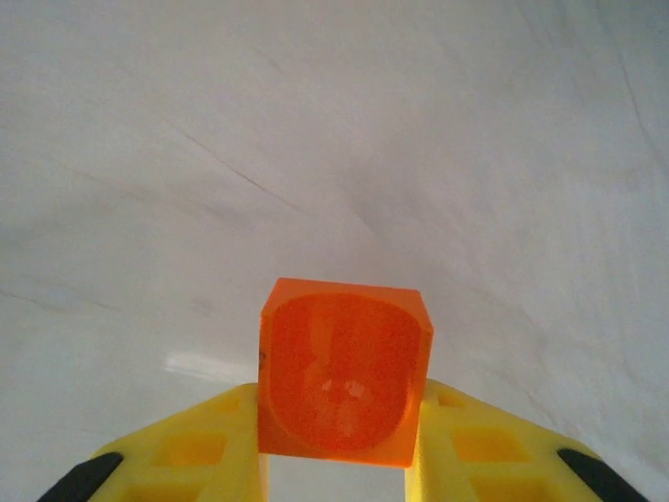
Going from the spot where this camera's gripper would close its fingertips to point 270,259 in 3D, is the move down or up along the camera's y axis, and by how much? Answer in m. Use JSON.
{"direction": "up", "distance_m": 0.032}

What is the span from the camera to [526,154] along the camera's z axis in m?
0.140

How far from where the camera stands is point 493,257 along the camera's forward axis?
145 millimetres

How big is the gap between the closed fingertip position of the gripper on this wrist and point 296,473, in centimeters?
8.8

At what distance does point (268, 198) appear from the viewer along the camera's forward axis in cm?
15.3

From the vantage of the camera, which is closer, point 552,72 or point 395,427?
point 395,427

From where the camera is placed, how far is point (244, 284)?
0.158 metres

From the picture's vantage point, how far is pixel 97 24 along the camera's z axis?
0.155 meters

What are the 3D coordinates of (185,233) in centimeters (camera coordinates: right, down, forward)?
(-5.6, -0.7, 15.9)

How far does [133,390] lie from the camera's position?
168 mm

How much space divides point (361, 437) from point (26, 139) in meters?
0.173

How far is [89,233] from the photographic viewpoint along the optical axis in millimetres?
164

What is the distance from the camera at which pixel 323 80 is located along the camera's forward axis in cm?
14.6

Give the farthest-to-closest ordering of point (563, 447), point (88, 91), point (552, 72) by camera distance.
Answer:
point (88, 91) > point (552, 72) > point (563, 447)

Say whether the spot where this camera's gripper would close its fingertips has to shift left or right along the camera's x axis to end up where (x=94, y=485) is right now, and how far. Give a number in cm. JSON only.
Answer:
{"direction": "left", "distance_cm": 3.3}

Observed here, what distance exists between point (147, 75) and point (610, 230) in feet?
0.578

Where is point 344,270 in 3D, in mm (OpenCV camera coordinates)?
(5, 7, 152)

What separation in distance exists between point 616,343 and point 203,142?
0.544 feet

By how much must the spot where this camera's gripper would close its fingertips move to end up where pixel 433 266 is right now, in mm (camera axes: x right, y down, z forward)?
(36, -30, 55)

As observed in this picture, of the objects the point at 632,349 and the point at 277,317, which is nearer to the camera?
the point at 277,317

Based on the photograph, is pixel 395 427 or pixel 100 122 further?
pixel 100 122

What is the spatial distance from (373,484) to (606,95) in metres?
0.163

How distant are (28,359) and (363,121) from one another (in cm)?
17.0

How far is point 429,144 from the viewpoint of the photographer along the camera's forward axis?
0.144m

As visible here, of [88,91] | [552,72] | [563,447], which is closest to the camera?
[563,447]

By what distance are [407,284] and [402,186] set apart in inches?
1.40

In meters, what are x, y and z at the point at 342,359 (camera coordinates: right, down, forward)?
(0.002, 0.021, 0.080)
